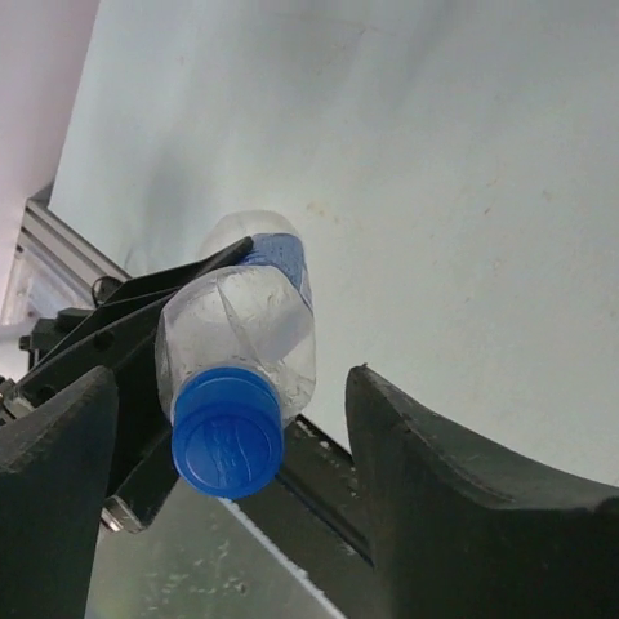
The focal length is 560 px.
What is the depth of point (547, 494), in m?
0.065
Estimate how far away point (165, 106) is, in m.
0.585
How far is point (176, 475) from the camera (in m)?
0.239
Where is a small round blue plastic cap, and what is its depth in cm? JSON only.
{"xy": [226, 435], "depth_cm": 14.6}
